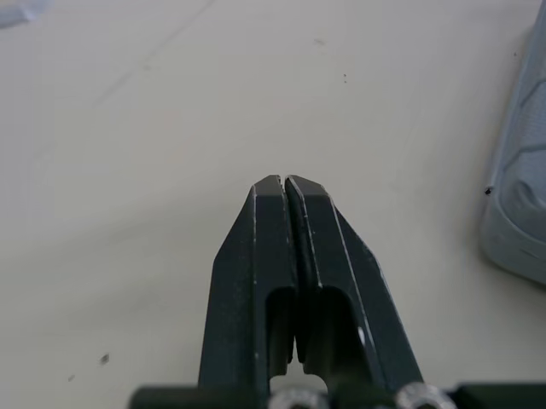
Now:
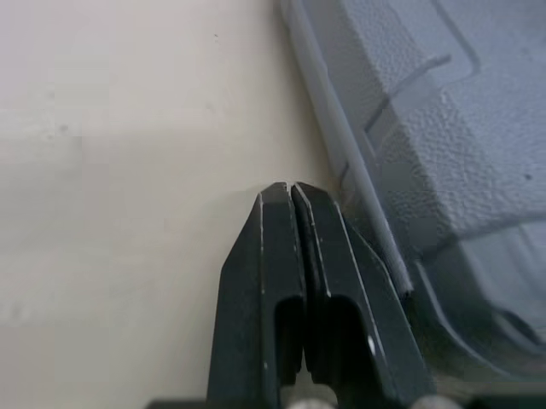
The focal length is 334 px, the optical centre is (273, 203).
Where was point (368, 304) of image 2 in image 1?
on the gripper
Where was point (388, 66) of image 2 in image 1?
out of view
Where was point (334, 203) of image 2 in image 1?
on the gripper
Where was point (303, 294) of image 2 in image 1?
on the gripper
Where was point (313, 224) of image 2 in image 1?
on the gripper
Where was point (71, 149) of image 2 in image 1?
hidden
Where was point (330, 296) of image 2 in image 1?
on the gripper
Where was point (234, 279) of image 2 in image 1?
on the gripper
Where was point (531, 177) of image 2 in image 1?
out of view
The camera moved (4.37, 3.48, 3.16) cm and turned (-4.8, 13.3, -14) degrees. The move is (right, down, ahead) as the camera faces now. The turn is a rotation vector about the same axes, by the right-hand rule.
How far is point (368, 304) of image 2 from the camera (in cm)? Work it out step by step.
Same point in image 1: it moves with the camera, so can't triangulate
Depth by eye ≈ 5.6 cm
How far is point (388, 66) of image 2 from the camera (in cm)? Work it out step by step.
Same point in image 1: out of view, so can't triangulate
Depth by eye ≈ 7.6 cm
